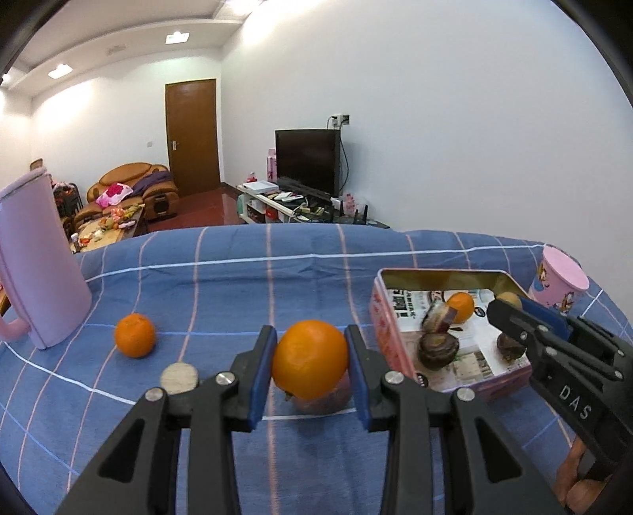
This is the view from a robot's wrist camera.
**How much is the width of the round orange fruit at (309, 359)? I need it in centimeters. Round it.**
I'd say 3 centimeters.

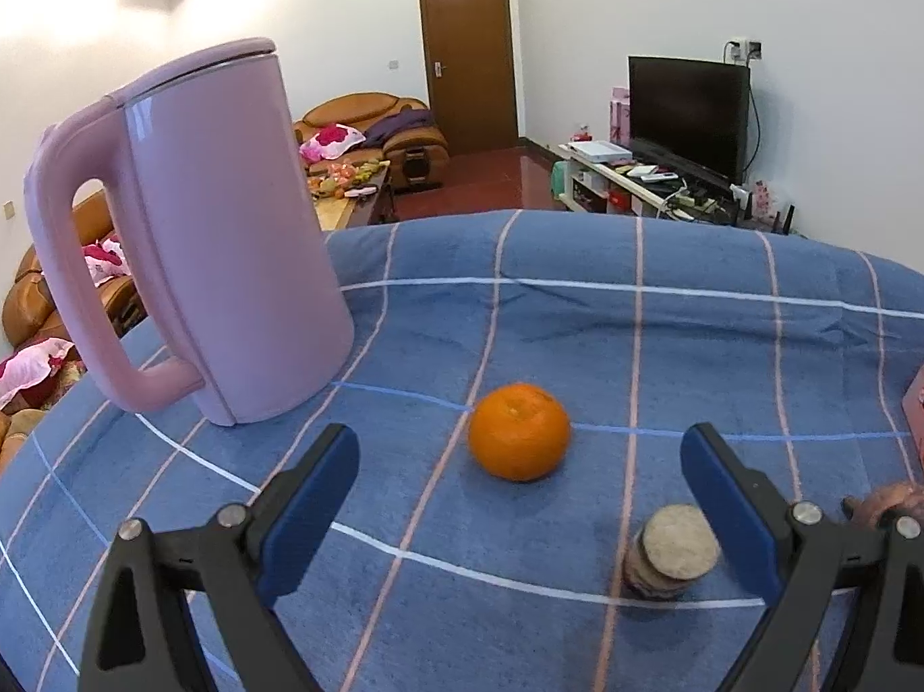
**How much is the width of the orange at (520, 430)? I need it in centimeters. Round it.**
I'd say 5 centimeters.

